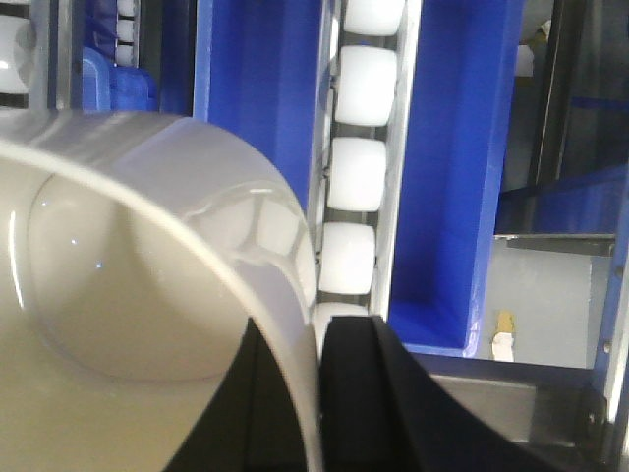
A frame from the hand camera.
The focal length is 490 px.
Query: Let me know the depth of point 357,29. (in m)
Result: Along the camera's viewing axis, point 357,29 is 0.205 meters out.
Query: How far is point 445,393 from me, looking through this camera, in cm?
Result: The z-distance from the camera to point 445,393 is 7.8 centimeters.
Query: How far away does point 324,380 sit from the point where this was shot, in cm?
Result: The camera sees point 324,380 at a depth of 9.1 centimeters.
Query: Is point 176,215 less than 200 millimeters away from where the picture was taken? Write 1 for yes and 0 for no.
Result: 1
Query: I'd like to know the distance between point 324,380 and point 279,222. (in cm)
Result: The 3D distance between point 324,380 and point 279,222 comes to 3.8 centimeters.
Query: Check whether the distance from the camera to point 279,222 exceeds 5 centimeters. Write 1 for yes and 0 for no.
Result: 1
